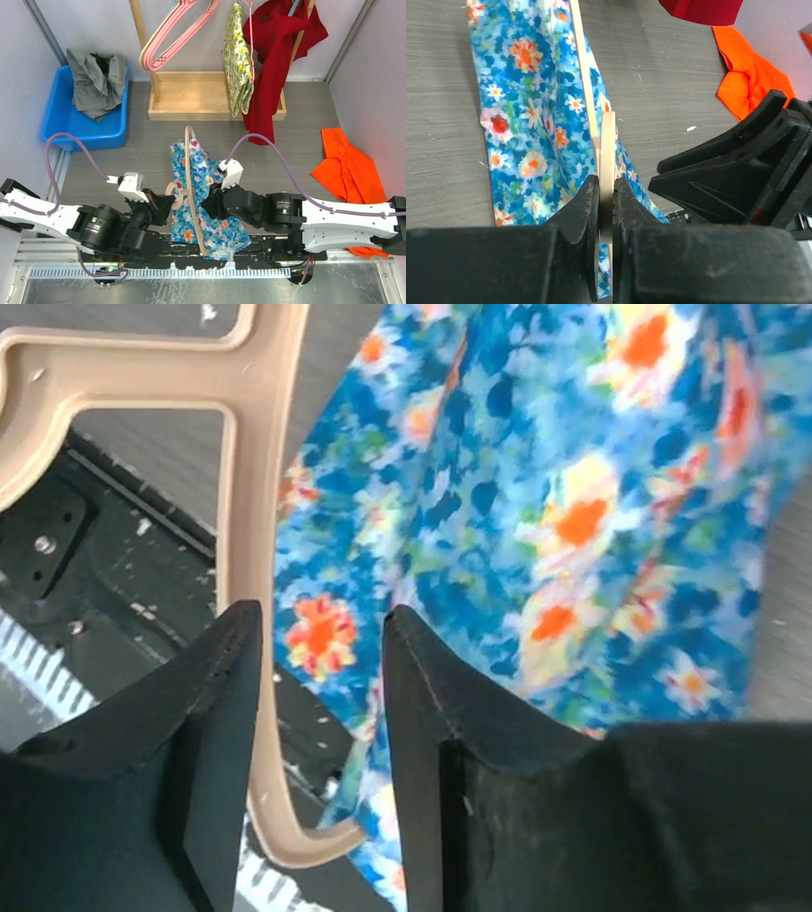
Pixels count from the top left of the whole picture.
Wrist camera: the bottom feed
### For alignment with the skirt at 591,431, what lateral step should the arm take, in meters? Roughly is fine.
right 0.08 m

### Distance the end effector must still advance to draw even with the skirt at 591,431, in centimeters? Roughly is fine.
about 7 cm

